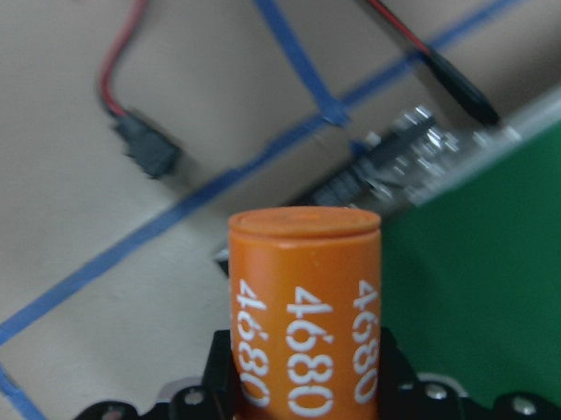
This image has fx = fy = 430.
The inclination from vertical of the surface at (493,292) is 86 deg.
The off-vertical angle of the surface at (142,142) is 81 deg.
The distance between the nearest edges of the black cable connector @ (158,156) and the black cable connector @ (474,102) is 6 inches.
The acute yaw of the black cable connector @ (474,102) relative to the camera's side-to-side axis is 48 deg.
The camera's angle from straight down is 11 deg.
